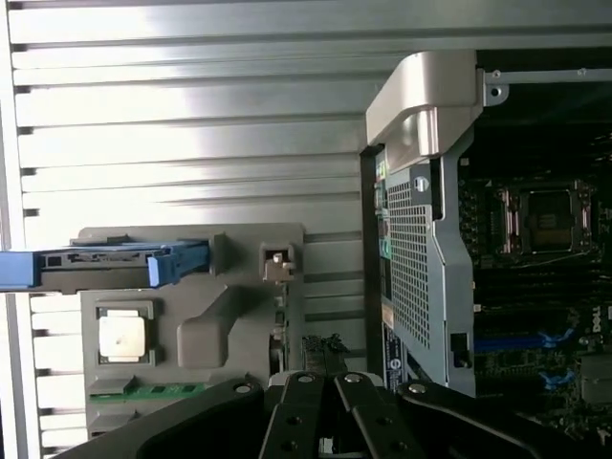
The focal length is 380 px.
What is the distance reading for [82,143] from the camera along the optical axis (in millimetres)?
368

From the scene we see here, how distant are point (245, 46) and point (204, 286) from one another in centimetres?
23.8

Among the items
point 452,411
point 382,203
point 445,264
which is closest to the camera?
point 452,411

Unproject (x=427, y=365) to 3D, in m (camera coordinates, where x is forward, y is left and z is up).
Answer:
(0.242, -0.079, -0.085)

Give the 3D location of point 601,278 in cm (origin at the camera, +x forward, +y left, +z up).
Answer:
(36.3, -28.9, -4.4)

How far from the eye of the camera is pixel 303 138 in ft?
1.22

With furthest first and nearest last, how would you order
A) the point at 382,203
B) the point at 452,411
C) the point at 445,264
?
1. the point at 382,203
2. the point at 445,264
3. the point at 452,411

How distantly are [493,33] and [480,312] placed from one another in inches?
10.78

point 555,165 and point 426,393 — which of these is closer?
point 426,393

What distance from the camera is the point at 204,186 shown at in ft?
1.22

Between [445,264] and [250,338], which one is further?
[250,338]

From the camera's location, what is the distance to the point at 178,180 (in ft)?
1.22

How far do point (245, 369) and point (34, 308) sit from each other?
218 mm

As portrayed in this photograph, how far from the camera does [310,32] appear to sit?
36.7cm

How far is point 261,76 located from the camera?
36.8 centimetres

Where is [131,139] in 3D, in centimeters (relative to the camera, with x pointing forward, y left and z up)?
(36.8, 17.1, 9.3)

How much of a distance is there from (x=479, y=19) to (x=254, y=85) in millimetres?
231

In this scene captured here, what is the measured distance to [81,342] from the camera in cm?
37.0

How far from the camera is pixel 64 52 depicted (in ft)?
1.20

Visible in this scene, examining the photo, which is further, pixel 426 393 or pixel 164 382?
pixel 164 382

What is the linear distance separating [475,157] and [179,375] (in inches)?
14.02

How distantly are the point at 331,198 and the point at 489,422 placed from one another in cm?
30.1

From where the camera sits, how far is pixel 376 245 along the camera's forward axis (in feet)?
1.18
